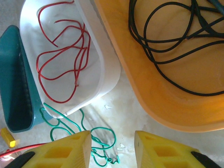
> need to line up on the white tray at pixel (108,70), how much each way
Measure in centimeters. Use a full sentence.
Lining up the fingers on the white tray at pixel (108,70) means moving them 0.5 centimeters to the left and 1.3 centimeters up.
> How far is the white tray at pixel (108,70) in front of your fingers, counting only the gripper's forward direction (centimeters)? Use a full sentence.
Depth-wise, along the approach, the white tray at pixel (108,70) lies in front of the fingers by 10.0 centimeters.
